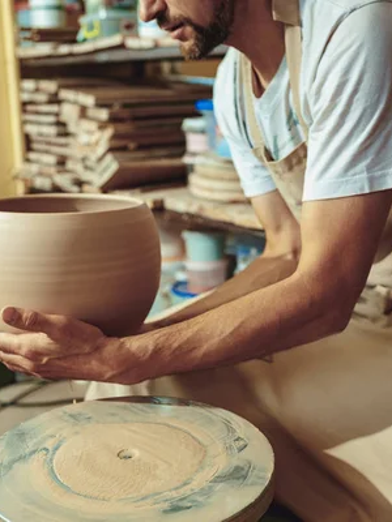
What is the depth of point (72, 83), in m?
2.786
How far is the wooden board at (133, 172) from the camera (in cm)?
252.7
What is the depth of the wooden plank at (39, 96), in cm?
288.7
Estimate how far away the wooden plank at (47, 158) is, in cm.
292.2
